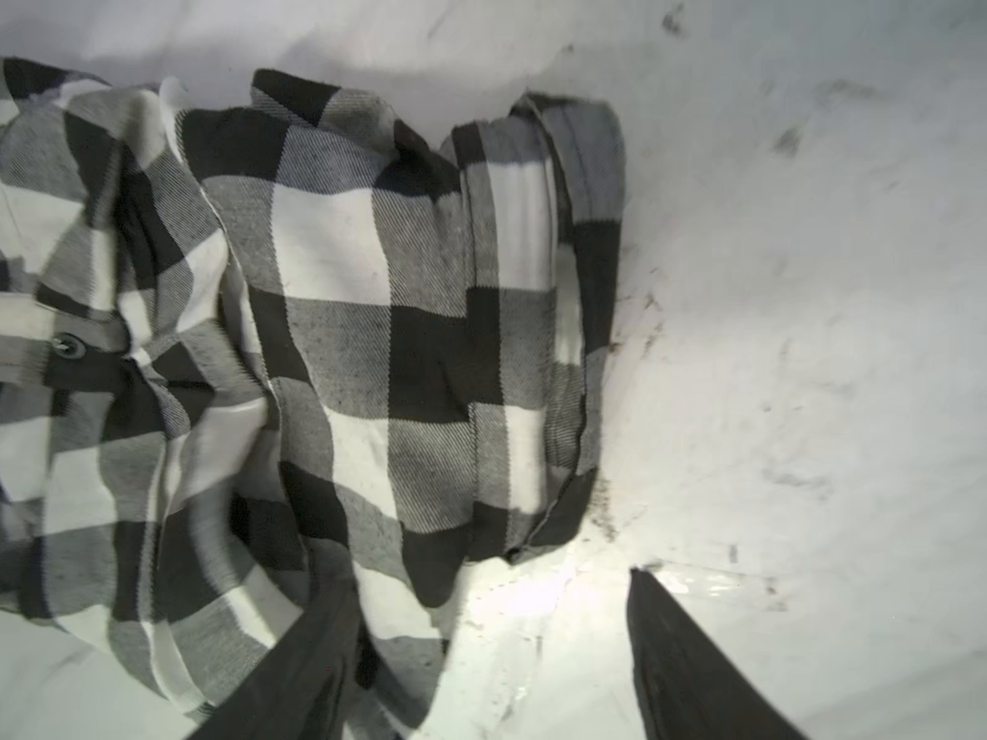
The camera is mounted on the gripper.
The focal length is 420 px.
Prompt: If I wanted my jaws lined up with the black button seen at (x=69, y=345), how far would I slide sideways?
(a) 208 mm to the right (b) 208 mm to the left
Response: (b) 208 mm to the left

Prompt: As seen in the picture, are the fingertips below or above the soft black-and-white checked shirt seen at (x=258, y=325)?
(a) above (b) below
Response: (b) below

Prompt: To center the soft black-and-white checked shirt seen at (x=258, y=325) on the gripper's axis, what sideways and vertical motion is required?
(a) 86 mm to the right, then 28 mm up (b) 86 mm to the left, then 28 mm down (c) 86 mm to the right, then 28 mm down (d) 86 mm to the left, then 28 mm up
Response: (d) 86 mm to the left, then 28 mm up

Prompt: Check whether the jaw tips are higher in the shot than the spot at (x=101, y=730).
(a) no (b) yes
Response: (b) yes

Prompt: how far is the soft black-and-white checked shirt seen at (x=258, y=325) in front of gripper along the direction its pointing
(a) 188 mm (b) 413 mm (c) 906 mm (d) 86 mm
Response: (d) 86 mm

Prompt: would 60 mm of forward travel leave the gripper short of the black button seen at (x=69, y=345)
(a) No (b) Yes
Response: (b) Yes

